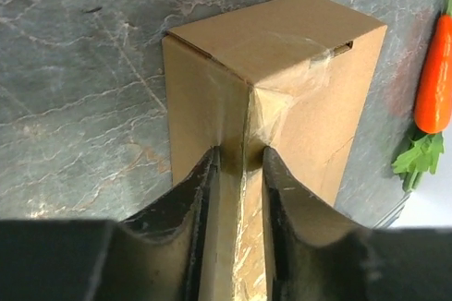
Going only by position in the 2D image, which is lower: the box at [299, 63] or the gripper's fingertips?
the gripper's fingertips
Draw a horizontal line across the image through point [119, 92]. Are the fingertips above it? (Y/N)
N
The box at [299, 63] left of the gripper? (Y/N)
N
